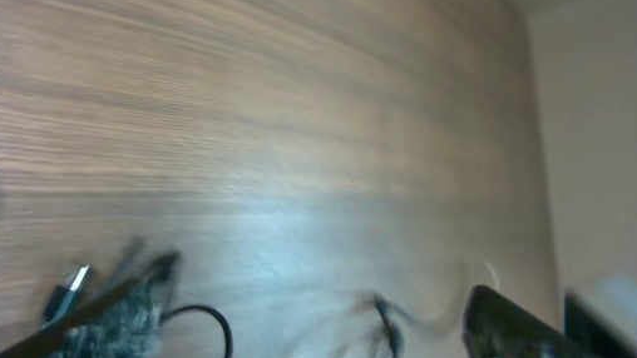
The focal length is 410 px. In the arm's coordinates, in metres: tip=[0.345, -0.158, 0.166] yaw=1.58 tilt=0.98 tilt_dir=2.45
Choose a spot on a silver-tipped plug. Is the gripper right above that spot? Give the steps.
Silver-tipped plug: at (70, 296)
Where the gripper would land: (84, 271)
Gap right in the image ≈ -0.005 m
Gap up in the image ≈ -0.013 m
Image right, in the arm's axes = (cos(yaw), sin(yaw)) = (cos(1.58), sin(1.58)) = (-0.009, 1.000)
Image up, in the arm's axes = (-sin(yaw), cos(yaw)) = (-1.000, -0.009)
Move = gap right · image right + gap up · image up = -0.005 · (-0.009, 1.000) + (-0.013) · (-1.000, -0.009) = (0.013, -0.005) m
New position = tip + move = (0.345, -0.158) + (0.013, -0.005) = (0.358, -0.163) m
Distance to move = √(0.013² + (-0.005)²) = 0.014 m
Lined up (within 0.02 m)? 0.014 < 0.02, so yes
